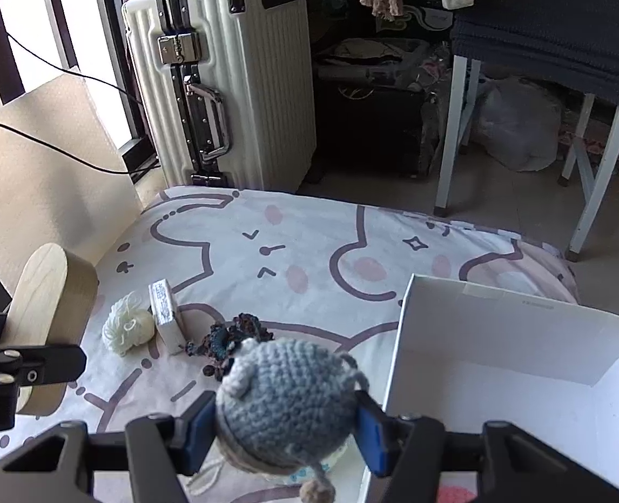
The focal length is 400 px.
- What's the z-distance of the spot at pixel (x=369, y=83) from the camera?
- That's 90.9 cm.
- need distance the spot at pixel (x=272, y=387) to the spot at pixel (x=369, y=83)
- Estimated: 92.9 cm.
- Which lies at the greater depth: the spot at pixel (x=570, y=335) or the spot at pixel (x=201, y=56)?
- The farther one is the spot at pixel (x=201, y=56).
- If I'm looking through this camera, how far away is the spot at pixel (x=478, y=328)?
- I'd say 37.4 cm.
